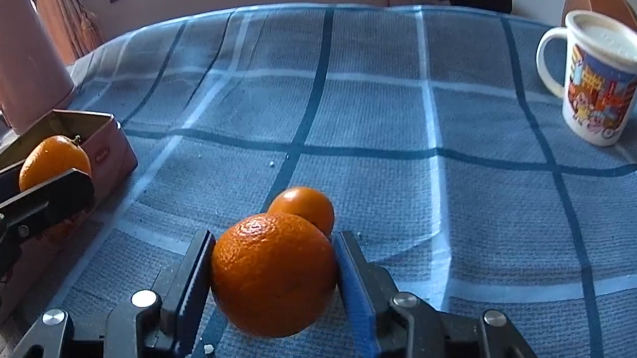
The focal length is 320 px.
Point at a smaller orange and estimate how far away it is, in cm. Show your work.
Location: (306, 202)
Endpoints: (277, 195), (334, 217)
Size in the image = sqrt((334 - 277)^2 + (217 - 195)^2) = 61 px
True size ≈ 3.1 cm
Depth = focal length * true size / size in the image = 320 * 3.1 / 61 = 16.3 cm
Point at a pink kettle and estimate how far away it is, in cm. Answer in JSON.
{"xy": [29, 79], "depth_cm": 36.9}
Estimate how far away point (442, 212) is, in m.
0.16
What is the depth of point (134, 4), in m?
1.05
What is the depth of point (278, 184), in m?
0.21
